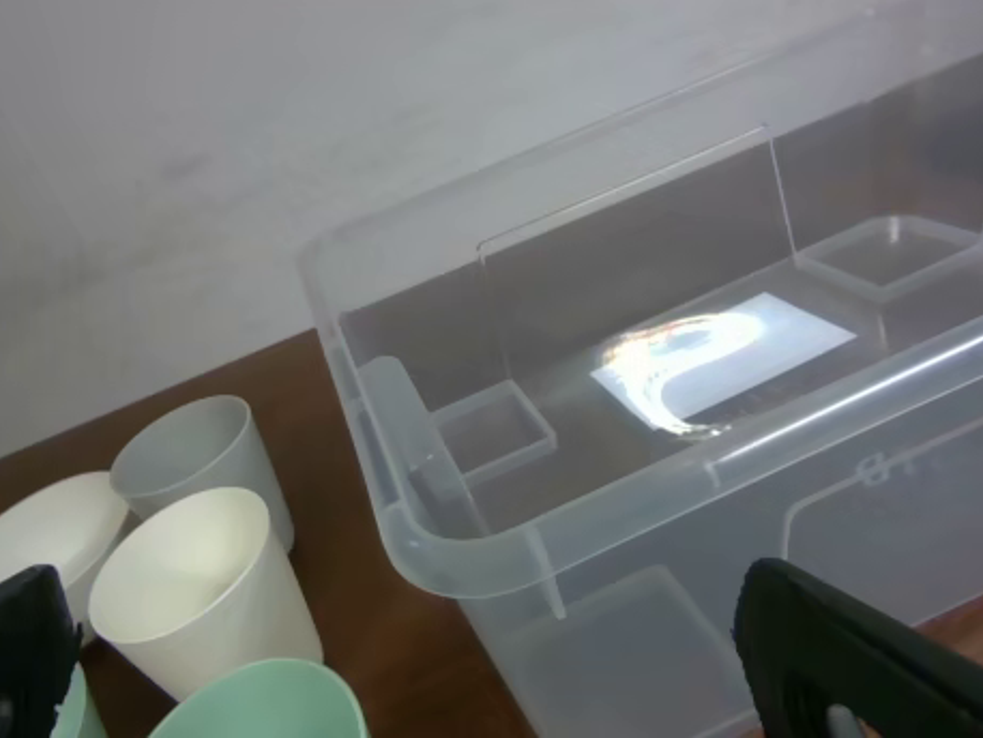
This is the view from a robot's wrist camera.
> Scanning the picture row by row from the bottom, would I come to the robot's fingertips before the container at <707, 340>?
Yes
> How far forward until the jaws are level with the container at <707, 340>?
Around 303 mm
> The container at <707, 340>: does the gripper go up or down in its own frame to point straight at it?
Down
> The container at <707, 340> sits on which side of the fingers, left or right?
Right
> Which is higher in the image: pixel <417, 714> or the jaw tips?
The jaw tips
